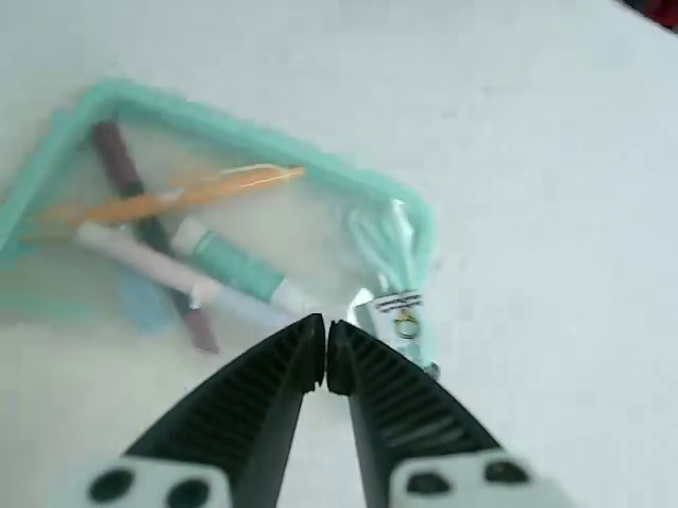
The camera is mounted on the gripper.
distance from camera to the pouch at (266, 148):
27.9 cm.
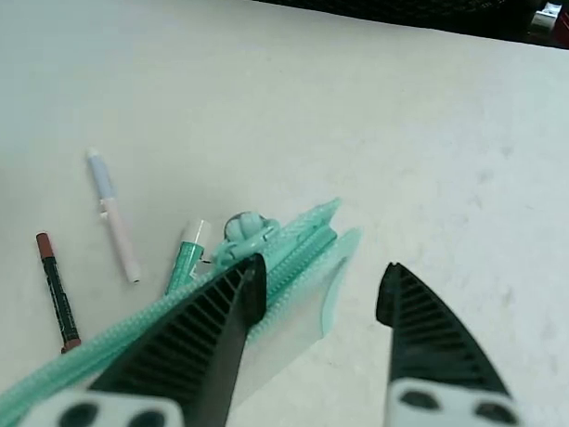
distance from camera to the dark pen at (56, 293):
28.6 cm.
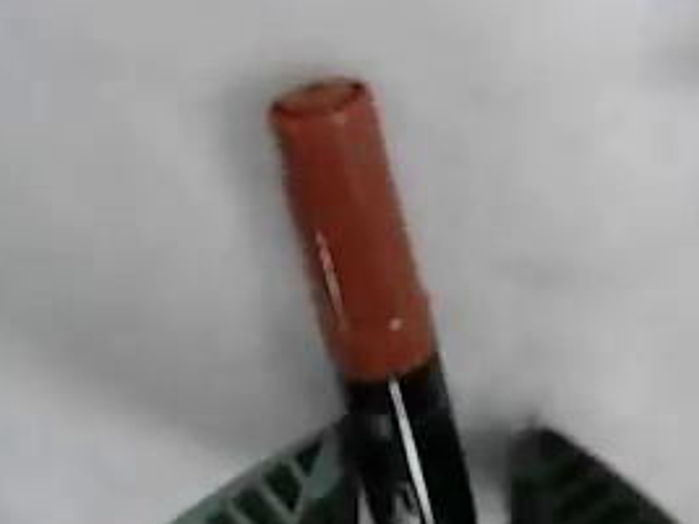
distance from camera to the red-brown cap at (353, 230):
11.9 cm.
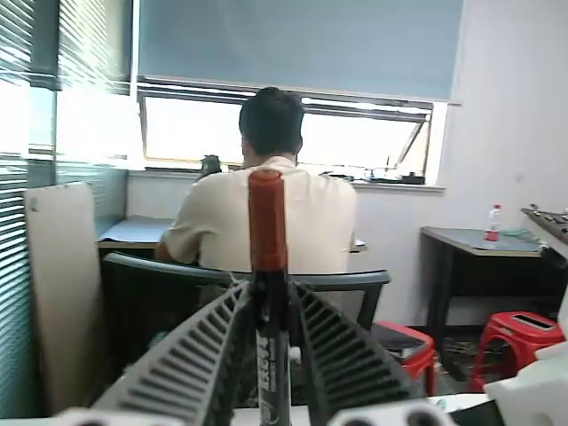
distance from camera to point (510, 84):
238.8 cm.
